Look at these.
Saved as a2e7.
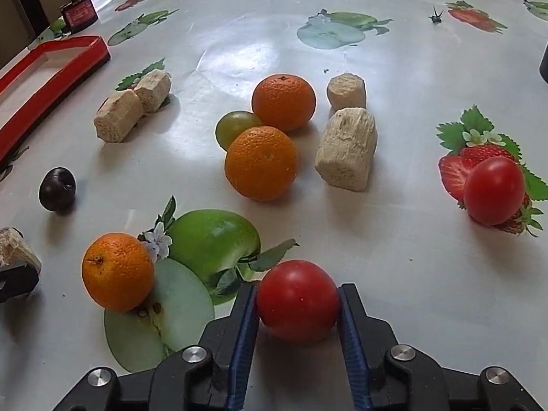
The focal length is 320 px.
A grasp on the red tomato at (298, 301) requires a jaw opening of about 0.029 m.
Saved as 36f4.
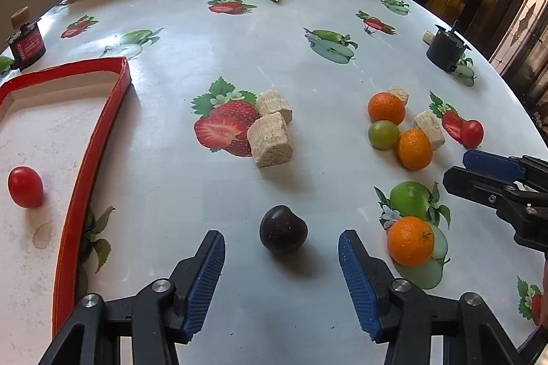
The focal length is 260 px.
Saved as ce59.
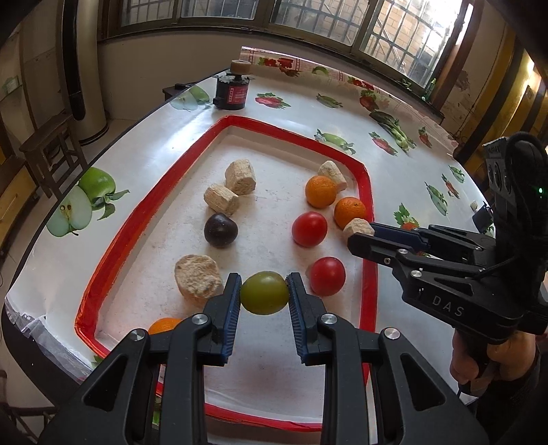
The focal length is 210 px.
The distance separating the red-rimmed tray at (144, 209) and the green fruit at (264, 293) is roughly 0.121 m.
